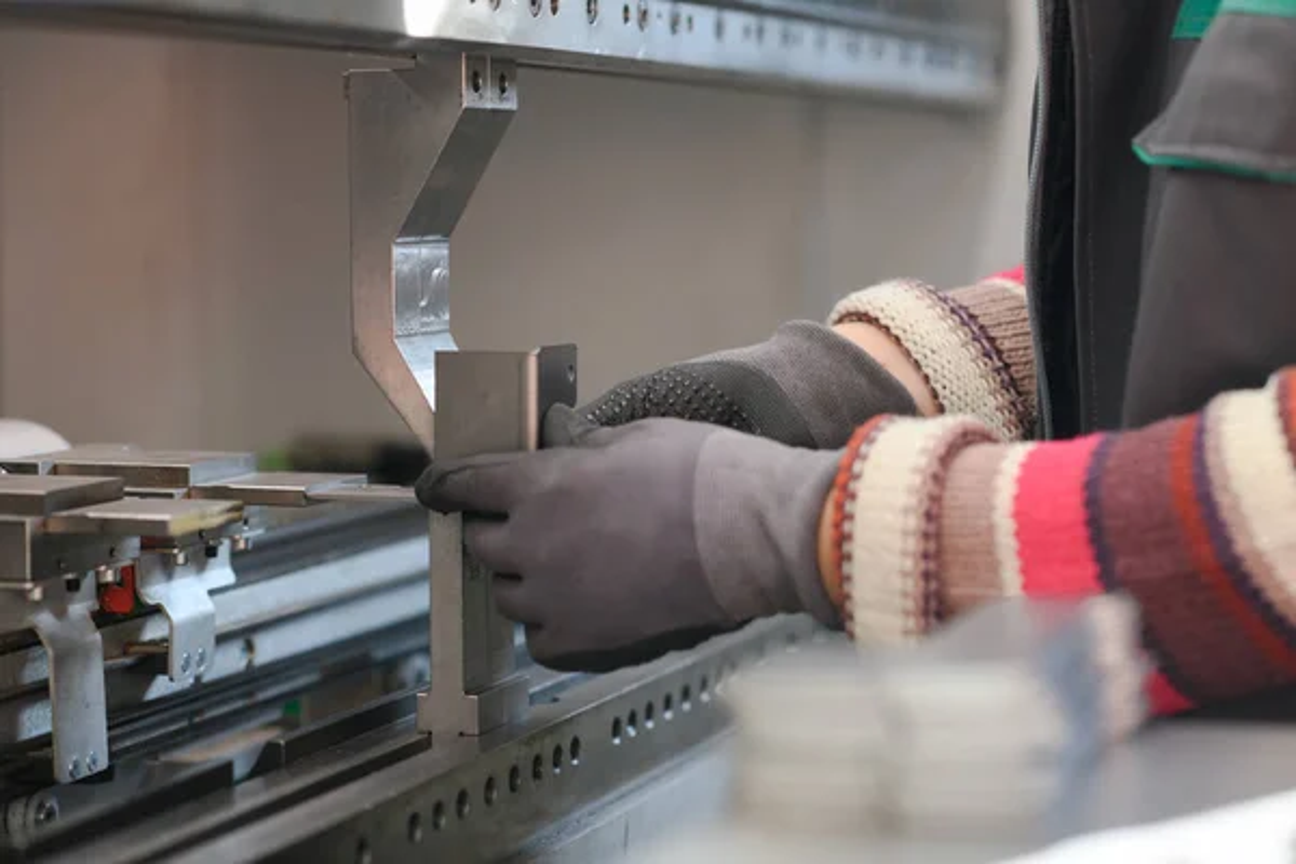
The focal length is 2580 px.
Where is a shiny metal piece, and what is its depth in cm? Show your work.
Location: (413, 210)
Edge pixels: (409, 426), (439, 55)
Span in pixels = sqrt((439 - 409)^2 + (426 - 55)^2) = 372 px
Real span: about 19.2 cm
Distance from the camera = focal length * real span / span in pixels = 2580 * 19.2 / 372 = 133.2 cm
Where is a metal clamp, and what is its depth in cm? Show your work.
Location: (186, 603)
Edge pixels: (184, 551), (189, 683)
Span in pixels = sqrt((189 - 184)^2 + (683 - 551)^2) = 132 px
Real span: about 6.7 cm
Distance from the camera = focal length * real span / span in pixels = 2580 * 6.7 / 132 = 131.0 cm
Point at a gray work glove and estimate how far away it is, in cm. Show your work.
Location: (638, 536)
Edge pixels: (422, 497), (815, 536)
Span in pixels = sqrt((815 - 422)^2 + (536 - 497)^2) = 395 px
Real span: about 17.8 cm
Distance from the camera = focal length * real span / span in pixels = 2580 * 17.8 / 395 = 116.3 cm
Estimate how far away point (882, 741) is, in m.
0.815
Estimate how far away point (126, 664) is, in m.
1.324
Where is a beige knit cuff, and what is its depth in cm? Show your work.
Location: (899, 525)
Edge pixels: (875, 644), (921, 420)
Span in pixels = sqrt((921 - 875)^2 + (644 - 420)^2) = 229 px
Real span: about 9.5 cm
Distance from the camera = focal length * real span / span in pixels = 2580 * 9.5 / 229 = 107.0 cm
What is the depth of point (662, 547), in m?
1.148
